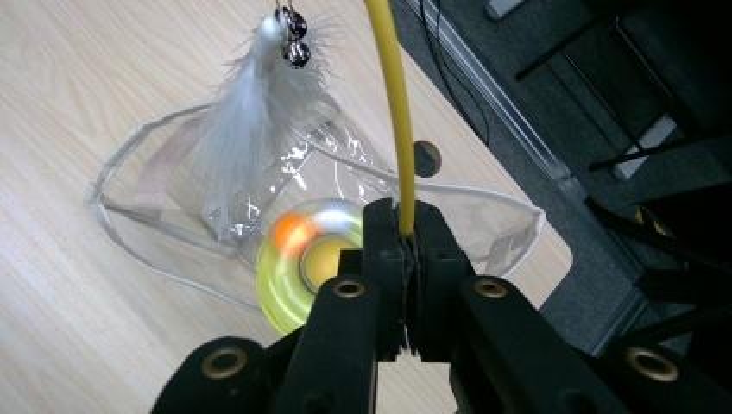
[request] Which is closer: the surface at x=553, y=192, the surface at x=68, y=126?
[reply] the surface at x=68, y=126
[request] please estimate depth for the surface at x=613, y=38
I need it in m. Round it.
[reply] ~0.95 m
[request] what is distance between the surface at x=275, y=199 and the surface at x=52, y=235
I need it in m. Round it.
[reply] ~0.22 m
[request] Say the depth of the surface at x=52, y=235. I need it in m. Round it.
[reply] ~0.37 m
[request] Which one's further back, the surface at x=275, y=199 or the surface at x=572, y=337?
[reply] the surface at x=572, y=337
